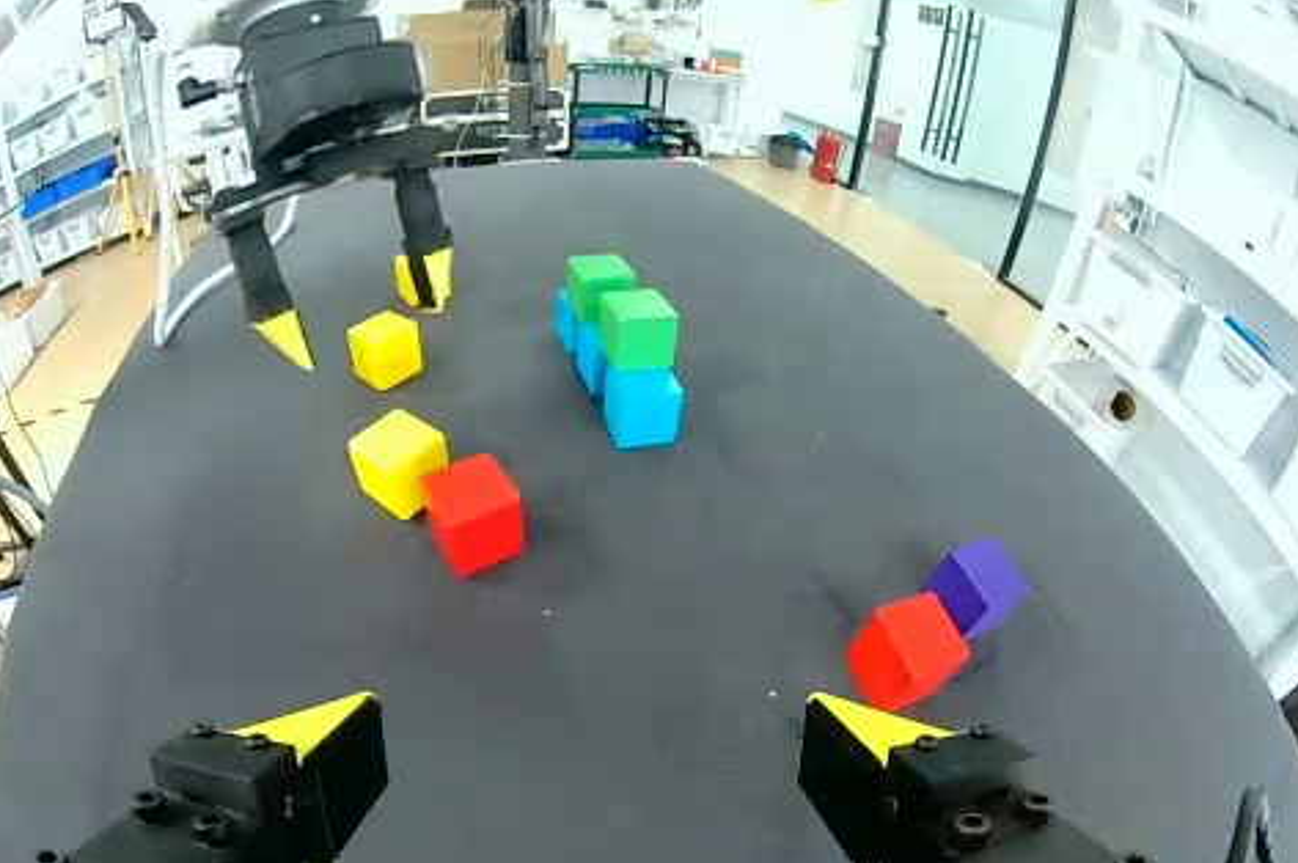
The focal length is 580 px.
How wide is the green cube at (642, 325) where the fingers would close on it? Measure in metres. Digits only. 0.033
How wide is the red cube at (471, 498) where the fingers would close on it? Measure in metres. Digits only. 0.034
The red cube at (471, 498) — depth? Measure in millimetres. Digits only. 206
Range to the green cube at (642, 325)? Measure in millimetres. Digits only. 250
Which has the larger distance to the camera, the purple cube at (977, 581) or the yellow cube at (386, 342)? yellow cube
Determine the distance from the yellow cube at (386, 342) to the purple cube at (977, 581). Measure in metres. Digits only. 0.302
